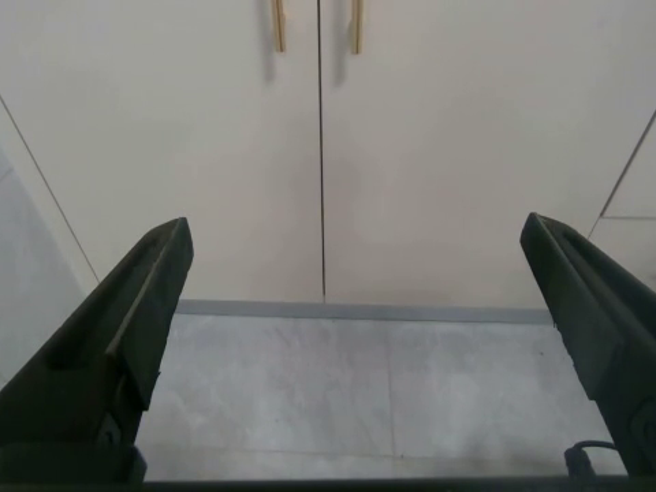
<question>the depth at the surface at x=487, y=74? [centimeters] A rough figure will do. Format: JSON</question>
<answer>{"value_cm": 47}</answer>
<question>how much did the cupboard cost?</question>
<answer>i can't tell the cupboard's price from a photo.</answer>
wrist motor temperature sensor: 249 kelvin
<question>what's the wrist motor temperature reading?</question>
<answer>249 kelvin</answer>
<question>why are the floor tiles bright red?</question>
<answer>they aren't red, they're grey</answer>
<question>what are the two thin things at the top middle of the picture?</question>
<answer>gold-coloured door handles</answer>
<question>Let me know the depth of the grey tiled floor at pixel x=301, y=383. [centimeters] A rough figure will do. Format: JSON</question>
<answer>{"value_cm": 77}</answer>
